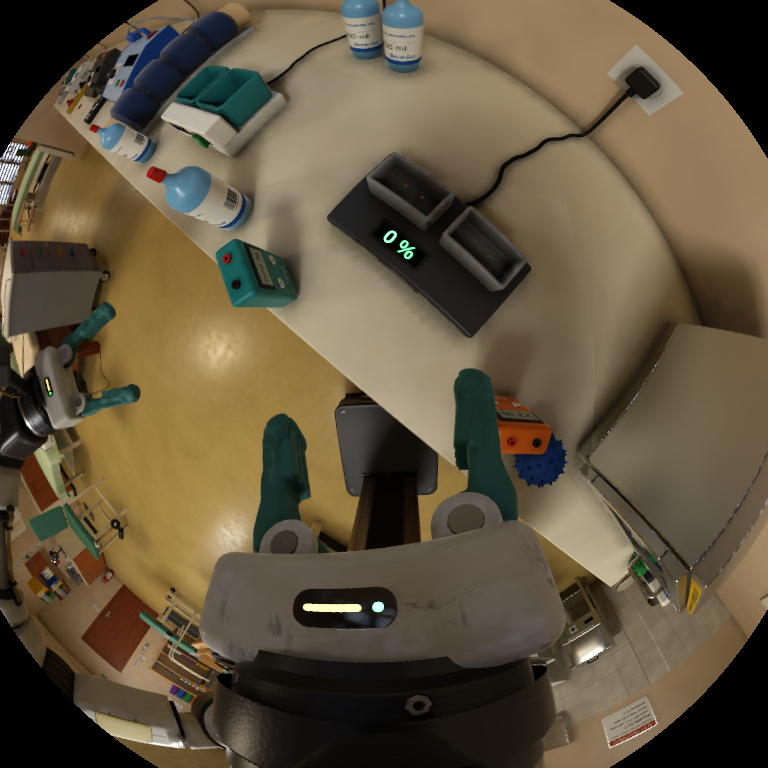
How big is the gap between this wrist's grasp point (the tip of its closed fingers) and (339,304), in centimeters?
22.2

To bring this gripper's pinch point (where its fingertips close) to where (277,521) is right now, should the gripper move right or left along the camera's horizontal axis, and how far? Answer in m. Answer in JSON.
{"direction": "left", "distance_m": 0.029}

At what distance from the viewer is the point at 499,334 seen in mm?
307

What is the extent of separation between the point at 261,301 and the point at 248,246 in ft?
0.188

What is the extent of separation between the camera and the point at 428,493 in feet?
3.612

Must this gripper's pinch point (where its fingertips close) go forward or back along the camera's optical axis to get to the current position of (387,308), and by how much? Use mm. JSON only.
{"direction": "forward", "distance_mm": 186}

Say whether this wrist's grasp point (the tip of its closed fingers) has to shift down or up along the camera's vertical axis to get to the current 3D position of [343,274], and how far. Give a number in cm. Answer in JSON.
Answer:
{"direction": "up", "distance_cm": 14.3}

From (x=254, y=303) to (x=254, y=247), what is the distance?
5.9 centimetres

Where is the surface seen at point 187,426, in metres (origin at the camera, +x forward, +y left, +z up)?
(1.392, 1.266, -0.274)

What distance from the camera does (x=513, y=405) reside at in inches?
10.95

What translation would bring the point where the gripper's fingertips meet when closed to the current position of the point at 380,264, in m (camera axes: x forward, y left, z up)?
(0.173, 0.000, 0.153)

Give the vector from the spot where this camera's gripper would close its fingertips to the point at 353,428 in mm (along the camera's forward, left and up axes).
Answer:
(919, 116, -163)

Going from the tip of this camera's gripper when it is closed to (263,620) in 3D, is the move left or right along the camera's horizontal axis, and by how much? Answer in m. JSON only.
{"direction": "left", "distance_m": 0.018}

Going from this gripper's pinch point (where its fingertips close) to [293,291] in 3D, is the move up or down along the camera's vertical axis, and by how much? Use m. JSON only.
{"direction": "up", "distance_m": 0.123}

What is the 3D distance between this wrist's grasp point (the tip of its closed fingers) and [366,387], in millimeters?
213

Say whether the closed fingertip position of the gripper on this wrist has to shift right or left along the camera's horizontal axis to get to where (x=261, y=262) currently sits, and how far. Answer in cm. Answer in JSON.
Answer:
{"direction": "left", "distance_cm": 11.7}

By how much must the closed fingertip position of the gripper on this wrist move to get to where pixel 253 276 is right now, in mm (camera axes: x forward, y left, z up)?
(85, 113, 109)

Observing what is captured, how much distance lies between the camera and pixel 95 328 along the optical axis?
14.4 cm

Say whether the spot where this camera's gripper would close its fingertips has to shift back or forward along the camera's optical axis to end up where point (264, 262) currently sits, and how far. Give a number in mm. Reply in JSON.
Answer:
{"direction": "forward", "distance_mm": 112}

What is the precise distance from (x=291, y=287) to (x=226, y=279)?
9.9 cm
